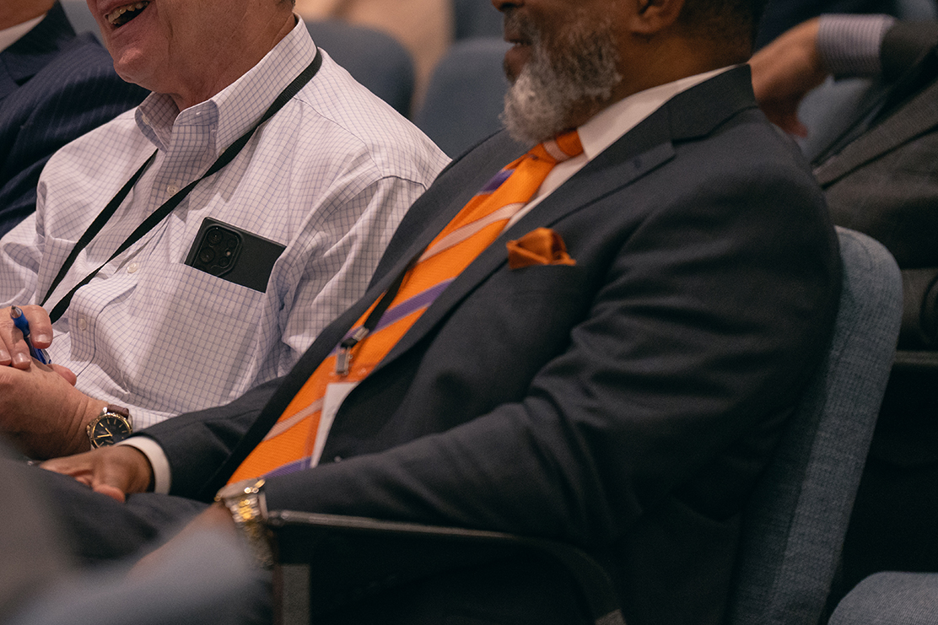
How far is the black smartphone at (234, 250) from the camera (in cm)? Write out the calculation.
Edge pixels: (193, 240), (272, 270)
True size across the view ≈ 10.8 cm
Apparent size = sqrt((272 - 193)^2 + (270 - 240)^2) = 85 px
Focal length ≈ 3300 px
Depth = focal length * true size / apparent size = 3300 * 10.8 / 85 = 419.3 cm
